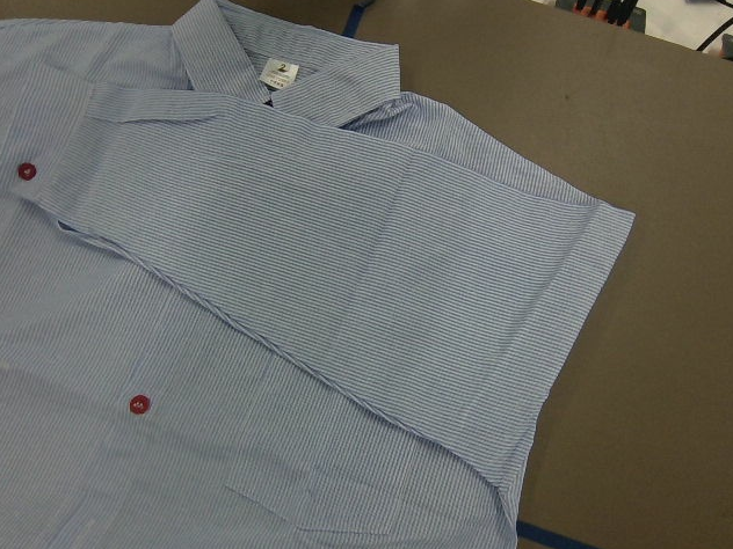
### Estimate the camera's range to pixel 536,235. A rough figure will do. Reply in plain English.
Pixel 536,235 lies at roughly 40 centimeters from the camera.

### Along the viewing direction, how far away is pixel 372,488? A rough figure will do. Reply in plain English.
The camera sees pixel 372,488 at a depth of 35 centimeters.

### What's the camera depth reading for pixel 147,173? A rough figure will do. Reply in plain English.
The camera's distance to pixel 147,173 comes out to 41 centimeters.

